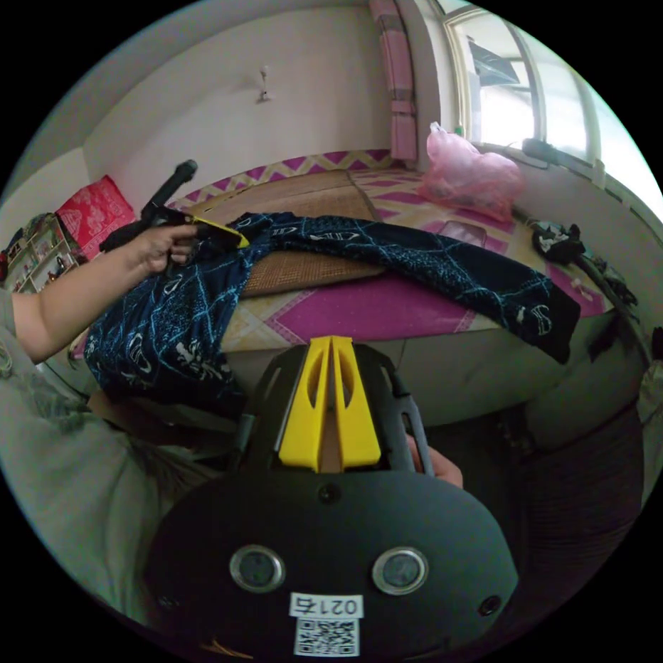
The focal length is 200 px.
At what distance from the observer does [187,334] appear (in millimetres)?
288

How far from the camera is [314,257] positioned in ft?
1.259

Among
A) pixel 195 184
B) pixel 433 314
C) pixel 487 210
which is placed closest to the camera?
pixel 433 314

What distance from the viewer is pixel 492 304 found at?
23.7 centimetres

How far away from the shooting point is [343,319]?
0.277m

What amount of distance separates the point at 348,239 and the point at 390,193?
646mm

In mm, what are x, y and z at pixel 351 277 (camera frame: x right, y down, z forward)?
(31, -85, 311)

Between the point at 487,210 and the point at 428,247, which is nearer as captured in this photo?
the point at 428,247

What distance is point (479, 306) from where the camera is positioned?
0.249 meters

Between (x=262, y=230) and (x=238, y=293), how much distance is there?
12.88 inches

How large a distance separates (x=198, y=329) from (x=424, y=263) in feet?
1.231

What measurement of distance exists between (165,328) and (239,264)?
0.643 ft

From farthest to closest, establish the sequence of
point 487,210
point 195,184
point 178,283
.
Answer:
point 195,184 → point 487,210 → point 178,283

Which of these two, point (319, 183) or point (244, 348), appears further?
point (319, 183)

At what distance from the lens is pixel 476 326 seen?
24.7cm

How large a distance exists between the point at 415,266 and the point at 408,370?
169 mm

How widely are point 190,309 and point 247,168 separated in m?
2.662

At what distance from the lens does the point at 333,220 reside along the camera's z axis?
489mm

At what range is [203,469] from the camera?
0.310 m

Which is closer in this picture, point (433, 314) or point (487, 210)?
point (433, 314)

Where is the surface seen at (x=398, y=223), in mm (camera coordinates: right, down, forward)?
(189, -309, 508)

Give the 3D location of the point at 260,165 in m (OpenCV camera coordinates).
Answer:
(-0.872, -2.054, 1.896)

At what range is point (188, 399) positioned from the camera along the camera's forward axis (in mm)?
375
